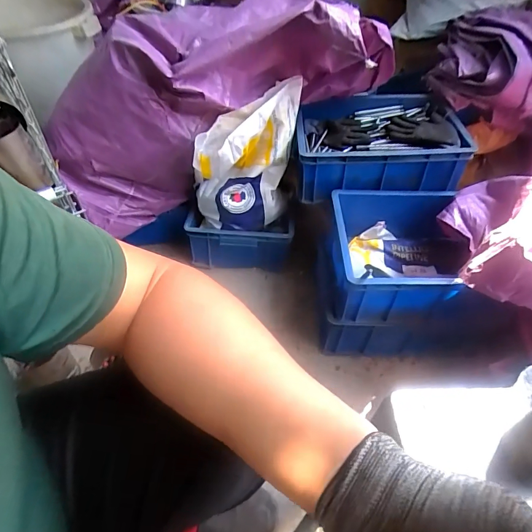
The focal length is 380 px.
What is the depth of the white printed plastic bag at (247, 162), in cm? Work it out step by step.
Endpoints: (279, 82), (257, 230)
True span ≈ 37.3 cm
Span in pixels = √((279 - 257)² + (230 - 82)²) = 150 px
Distance from the camera = focal length × true span / span in pixels = 380 × 37.3 / 150 = 94.5 cm
